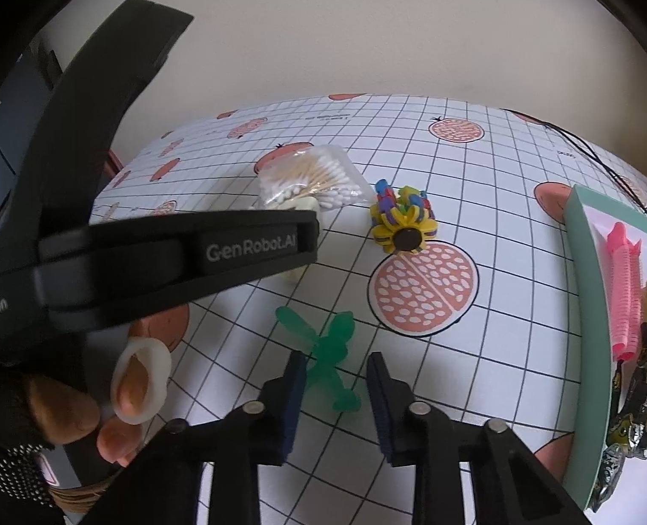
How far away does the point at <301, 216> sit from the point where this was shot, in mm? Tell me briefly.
The point at <301, 216> appears at a camera distance of 81 millimetres.
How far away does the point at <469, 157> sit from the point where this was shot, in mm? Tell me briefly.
The point at <469, 157> appears at a camera distance of 209 millimetres.
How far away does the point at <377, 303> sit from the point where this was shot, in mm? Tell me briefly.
The point at <377, 303> appears at a camera distance of 146 millimetres.
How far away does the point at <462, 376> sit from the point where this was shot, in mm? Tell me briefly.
The point at <462, 376> appears at a camera distance of 109 millimetres.
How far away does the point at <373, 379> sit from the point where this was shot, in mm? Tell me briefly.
The point at <373, 379> appears at a camera distance of 95 millimetres.
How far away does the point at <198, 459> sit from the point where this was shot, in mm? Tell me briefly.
The point at <198, 459> appears at a camera distance of 56 millimetres.
